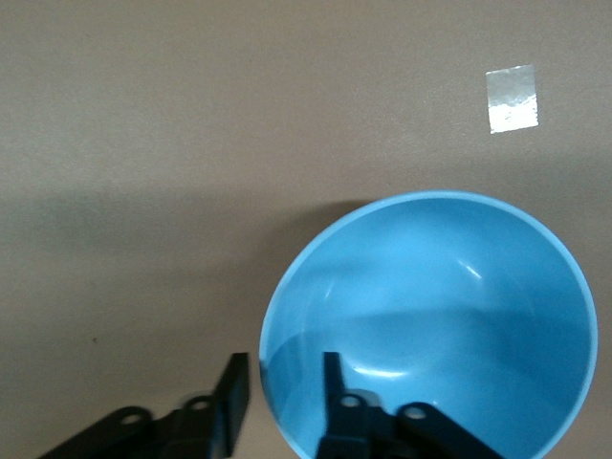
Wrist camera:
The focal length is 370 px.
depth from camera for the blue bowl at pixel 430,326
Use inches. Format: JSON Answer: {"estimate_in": 7.3}
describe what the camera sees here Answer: A blue bowl sits on a plain grey-brown surface with a small shiny silver patch nearby, and two black gripper fingers reach in from the bottom edge.
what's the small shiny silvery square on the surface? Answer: It looks like a piece of reflective tape or foil.
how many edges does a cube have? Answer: 12 edges
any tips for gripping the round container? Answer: Pinch it by the rim with one finger inside and one outside, and don't squeeze hard.
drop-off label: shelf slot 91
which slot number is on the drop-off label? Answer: The label says slot 91.
